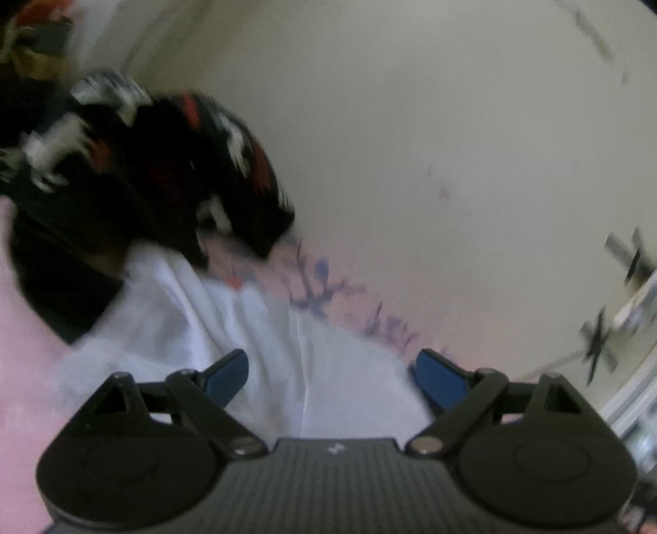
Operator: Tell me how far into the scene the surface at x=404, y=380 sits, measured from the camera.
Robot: ~360 millimetres
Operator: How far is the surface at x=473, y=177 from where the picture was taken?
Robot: ~429 millimetres
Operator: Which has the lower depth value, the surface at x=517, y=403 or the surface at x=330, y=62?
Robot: The surface at x=517, y=403
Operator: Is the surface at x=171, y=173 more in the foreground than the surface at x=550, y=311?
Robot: Yes
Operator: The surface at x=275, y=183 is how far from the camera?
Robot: ~356 millimetres
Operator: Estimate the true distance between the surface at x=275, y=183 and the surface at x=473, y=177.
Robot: ~303 millimetres
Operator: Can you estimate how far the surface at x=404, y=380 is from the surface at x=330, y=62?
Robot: ~470 millimetres
